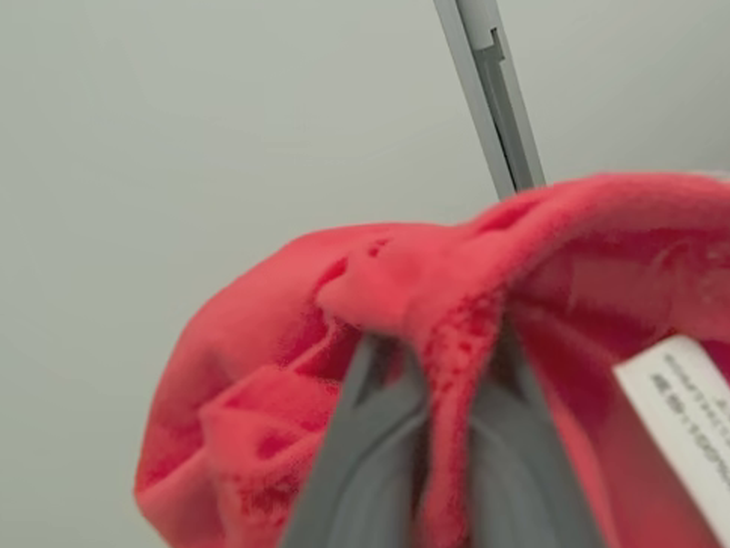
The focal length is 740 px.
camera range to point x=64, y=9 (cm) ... 52.6
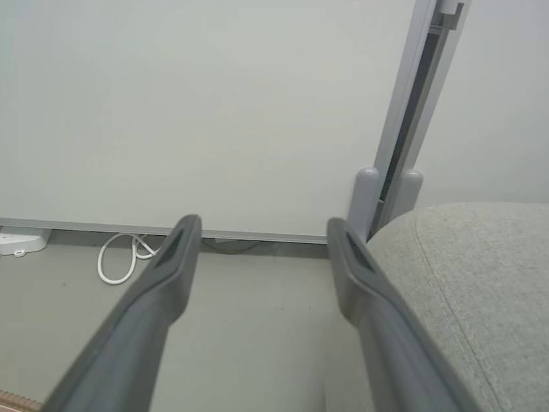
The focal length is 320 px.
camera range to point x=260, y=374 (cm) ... 49.7
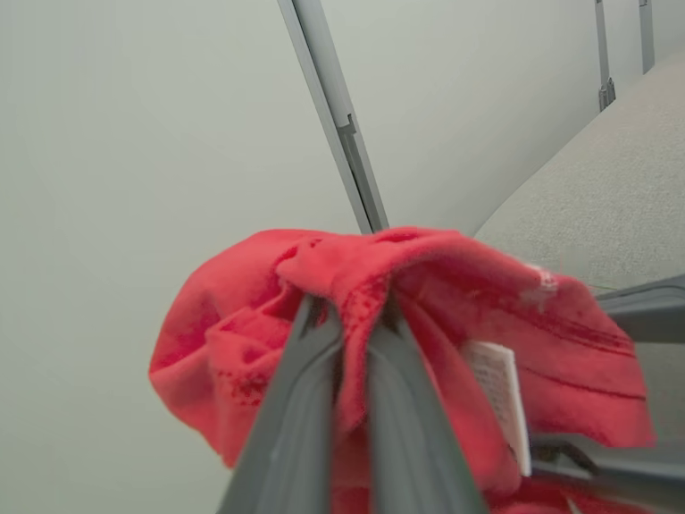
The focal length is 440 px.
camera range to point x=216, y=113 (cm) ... 58.9
